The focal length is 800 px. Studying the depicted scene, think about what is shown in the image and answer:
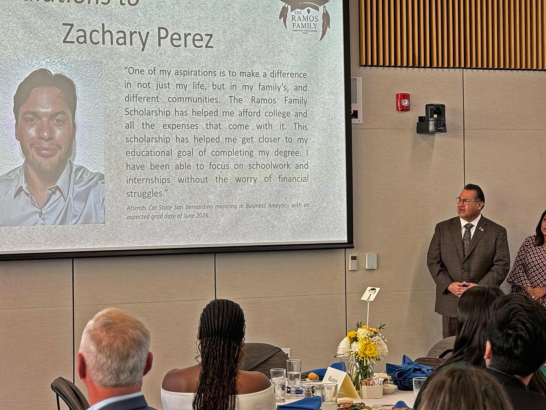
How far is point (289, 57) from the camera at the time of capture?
21.8ft

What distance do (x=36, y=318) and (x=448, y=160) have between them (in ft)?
12.3

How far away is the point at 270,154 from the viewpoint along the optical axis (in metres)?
6.58

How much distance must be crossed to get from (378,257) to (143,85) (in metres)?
2.48

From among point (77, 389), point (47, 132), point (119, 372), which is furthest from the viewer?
point (47, 132)

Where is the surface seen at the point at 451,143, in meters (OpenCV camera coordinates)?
(1.60, -0.55, 7.14)

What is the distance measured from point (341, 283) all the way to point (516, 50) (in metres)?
2.69

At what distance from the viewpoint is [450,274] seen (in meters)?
6.70

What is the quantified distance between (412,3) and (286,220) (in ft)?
7.36

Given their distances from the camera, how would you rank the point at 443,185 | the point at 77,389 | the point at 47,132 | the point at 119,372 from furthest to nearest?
the point at 443,185, the point at 47,132, the point at 77,389, the point at 119,372

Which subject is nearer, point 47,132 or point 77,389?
point 77,389

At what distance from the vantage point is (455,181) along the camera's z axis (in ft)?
23.5

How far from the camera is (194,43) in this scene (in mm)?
6391

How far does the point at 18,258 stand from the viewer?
5946 millimetres

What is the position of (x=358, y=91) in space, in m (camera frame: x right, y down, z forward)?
(0.74, -0.98, 6.83)

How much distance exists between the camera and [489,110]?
23.7 feet

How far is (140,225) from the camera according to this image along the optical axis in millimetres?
6265

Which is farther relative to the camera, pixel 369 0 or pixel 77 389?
pixel 369 0

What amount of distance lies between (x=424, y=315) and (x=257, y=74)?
257 cm

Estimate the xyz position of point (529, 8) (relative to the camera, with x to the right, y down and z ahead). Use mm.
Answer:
(2376, -1817, 7327)

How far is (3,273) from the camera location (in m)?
5.97

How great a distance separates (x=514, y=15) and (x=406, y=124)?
4.95ft

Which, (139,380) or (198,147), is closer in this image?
(139,380)
